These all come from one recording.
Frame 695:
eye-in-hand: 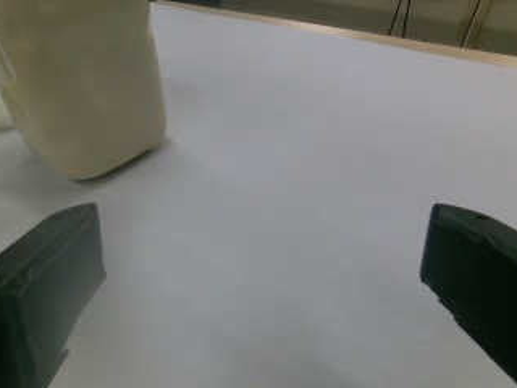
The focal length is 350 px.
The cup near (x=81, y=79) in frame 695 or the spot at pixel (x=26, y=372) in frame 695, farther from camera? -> The cup near (x=81, y=79) in frame 695
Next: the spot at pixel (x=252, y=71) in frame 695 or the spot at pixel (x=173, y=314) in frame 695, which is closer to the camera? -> The spot at pixel (x=173, y=314) in frame 695
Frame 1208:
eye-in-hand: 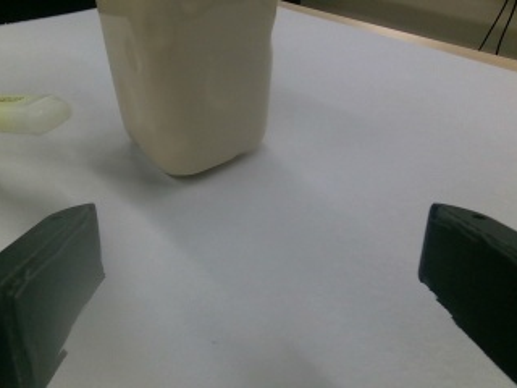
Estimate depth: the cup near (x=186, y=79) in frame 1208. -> 171 millimeters
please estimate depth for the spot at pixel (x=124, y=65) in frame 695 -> 186 millimeters
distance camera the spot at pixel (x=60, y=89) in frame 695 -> 167 millimeters
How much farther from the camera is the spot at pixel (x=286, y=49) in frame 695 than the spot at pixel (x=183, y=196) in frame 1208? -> 181 millimeters
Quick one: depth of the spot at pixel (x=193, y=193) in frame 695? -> 206 millimeters
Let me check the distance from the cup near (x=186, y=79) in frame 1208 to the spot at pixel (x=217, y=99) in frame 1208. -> 22 millimeters
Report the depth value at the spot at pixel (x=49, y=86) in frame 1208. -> 311 millimeters
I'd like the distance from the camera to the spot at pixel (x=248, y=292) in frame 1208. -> 162 millimeters
